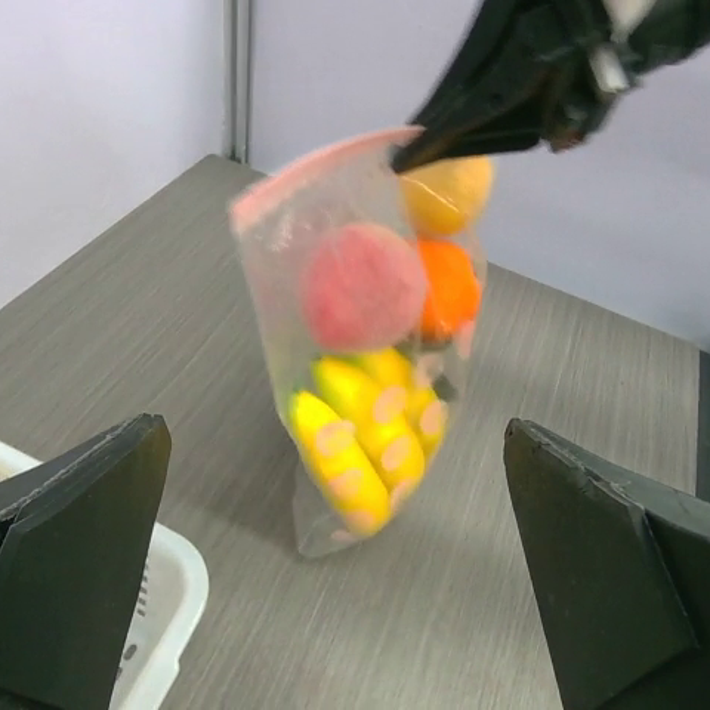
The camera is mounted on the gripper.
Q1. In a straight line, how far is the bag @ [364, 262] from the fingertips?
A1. 18.1 cm

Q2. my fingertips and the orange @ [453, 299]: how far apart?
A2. 24.3 cm

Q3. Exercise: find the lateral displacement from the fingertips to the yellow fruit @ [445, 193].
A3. right by 6.4 cm

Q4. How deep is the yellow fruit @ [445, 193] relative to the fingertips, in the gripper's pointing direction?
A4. 21.4 cm

